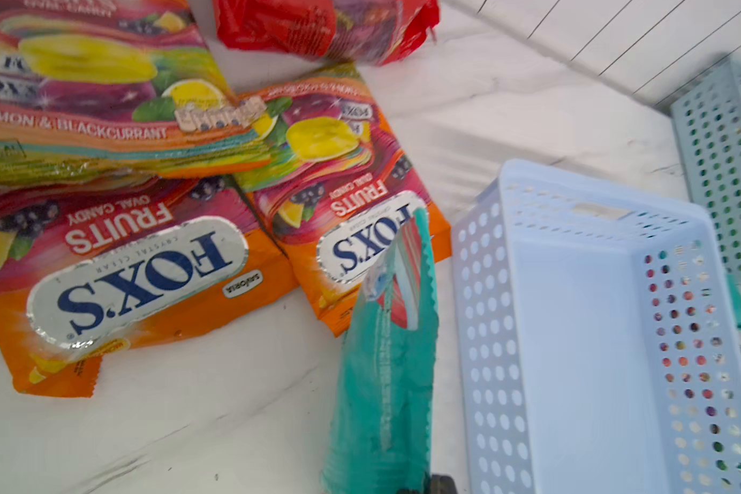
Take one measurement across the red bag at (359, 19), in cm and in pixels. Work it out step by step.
True span: about 15.5 cm
Opposite edges: (216, 19), (438, 19)
Span in the image = 438 - 216 = 222 px
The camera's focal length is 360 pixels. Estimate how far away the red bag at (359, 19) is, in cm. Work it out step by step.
Distance = focal length * true span / span in the image = 360 * 15.5 / 222 = 25.1 cm
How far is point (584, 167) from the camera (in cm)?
41.2
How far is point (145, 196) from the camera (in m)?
0.19
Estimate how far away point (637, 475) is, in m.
0.36
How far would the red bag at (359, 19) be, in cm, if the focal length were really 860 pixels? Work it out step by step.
Distance = focal length * true span / span in the image = 860 * 15.5 / 222 = 60.0 cm
